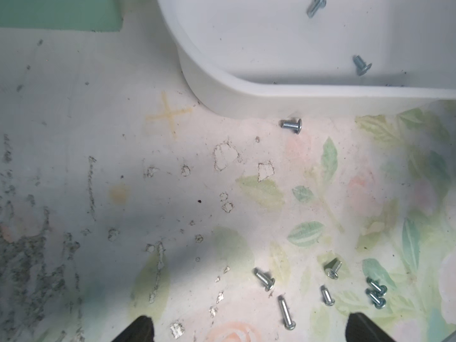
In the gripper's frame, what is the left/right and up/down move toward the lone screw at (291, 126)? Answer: Move the gripper 3.3 cm right and 5.5 cm up.
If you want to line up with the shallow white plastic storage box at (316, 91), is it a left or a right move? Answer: Right, that's it.
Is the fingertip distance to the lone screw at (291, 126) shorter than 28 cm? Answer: Yes.
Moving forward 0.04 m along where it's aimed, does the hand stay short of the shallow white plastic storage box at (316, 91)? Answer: Yes.
